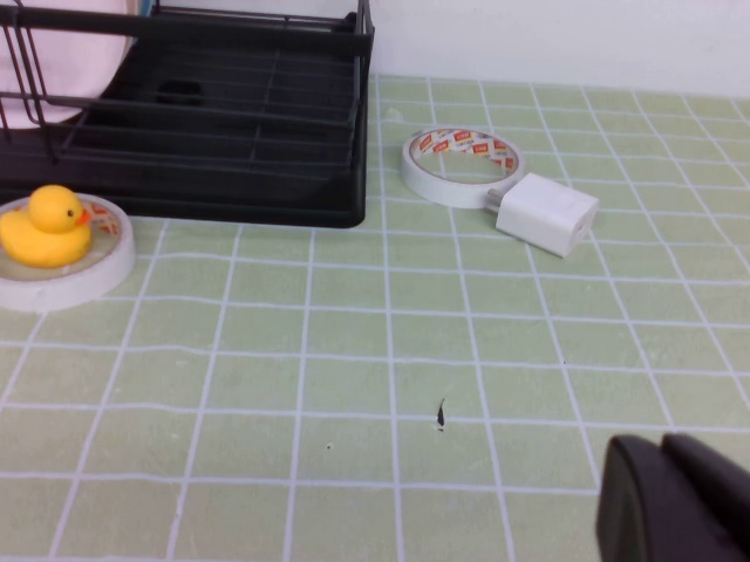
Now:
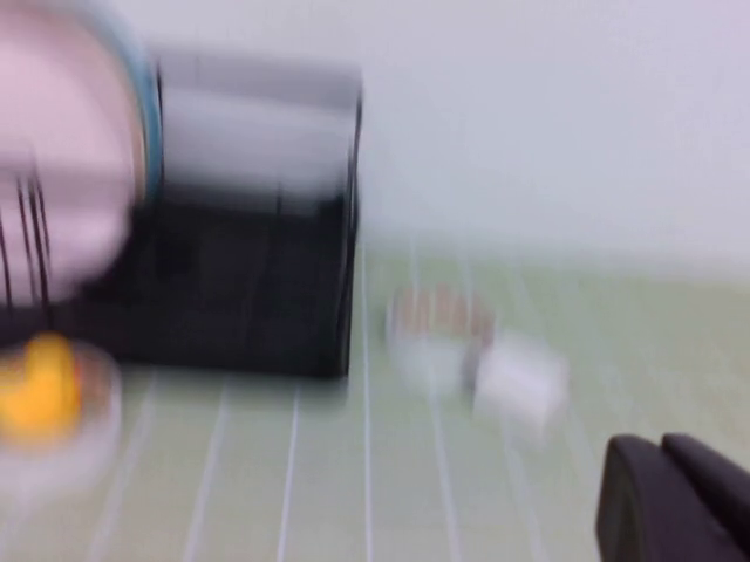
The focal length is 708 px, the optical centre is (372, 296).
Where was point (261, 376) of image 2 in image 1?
[275, 207]
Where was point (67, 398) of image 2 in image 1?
[74, 227]
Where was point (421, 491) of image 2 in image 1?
[441, 322]
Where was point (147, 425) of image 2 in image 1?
[159, 256]
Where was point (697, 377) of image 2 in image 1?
[729, 209]
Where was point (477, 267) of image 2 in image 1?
[501, 93]
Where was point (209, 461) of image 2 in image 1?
[225, 293]
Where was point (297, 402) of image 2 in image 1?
[312, 234]
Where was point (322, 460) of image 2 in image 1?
[340, 292]
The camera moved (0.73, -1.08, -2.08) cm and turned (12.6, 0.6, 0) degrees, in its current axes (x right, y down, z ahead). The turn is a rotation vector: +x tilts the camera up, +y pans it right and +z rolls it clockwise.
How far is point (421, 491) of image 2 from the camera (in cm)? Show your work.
Same point in image 1: (441, 322)
Lens distortion: small
With the camera's turn undone = (441, 322) rotated by (-12.6, -0.6, 0) degrees = (436, 482)
Parallax in x = 436 - 421 = 15 px
Pixels from centre = 436 - 372 = 64 px
Depth = (focal length * move right - pixels from centre * move ahead) / parallax = (708 * 0.73 - 64 * (-2.08)) / 15 = (516.84 - (-133.12)) / 15 = 649.96 / 15 = 43.3 cm
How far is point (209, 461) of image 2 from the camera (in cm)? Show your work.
Same point in image 1: (225, 293)
Lens distortion: small
With the camera's turn undone = (225, 293) rotated by (-12.6, -0.6, 0) degrees = (214, 451)
Parallax in y = 451 - 461 = -10 px
Pixels from centre = 451 - 296 = 155 px
Depth = (focal length * move down - pixels from centre * move ahead) / parallax = (708 * (-1.08) - 155 * (-2.08)) / (-10) = (-764.64 - (-322.4)) / (-10) = -442.24 / (-10) = 44.2 cm
